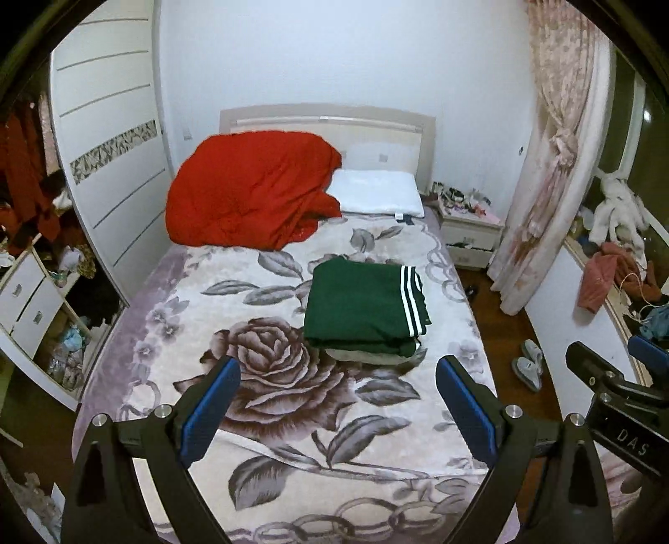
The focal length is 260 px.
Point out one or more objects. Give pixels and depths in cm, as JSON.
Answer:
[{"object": "floral bed", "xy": [293, 419], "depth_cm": 60.8}]

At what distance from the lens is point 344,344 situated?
2.216 feet

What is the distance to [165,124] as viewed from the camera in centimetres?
133.4

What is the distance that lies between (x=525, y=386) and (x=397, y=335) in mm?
1139

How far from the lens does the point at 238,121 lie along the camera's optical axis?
1.348 m

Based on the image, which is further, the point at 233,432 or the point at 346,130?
the point at 346,130

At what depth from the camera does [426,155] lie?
142.9 centimetres

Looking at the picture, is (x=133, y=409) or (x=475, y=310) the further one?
(x=475, y=310)

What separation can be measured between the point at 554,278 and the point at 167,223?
2.256m

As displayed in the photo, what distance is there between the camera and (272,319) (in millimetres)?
841

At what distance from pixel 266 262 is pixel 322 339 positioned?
52.1cm

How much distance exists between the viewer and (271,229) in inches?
42.34

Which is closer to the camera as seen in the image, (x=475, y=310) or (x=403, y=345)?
(x=403, y=345)

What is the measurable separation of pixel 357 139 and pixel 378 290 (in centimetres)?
113.8

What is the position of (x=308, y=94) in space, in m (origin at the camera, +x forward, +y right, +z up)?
(1.262, -0.164, 1.182)

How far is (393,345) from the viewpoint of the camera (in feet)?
2.209

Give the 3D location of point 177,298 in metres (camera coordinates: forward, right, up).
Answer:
(0.888, -0.627, -0.055)

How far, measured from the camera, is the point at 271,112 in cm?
131.9
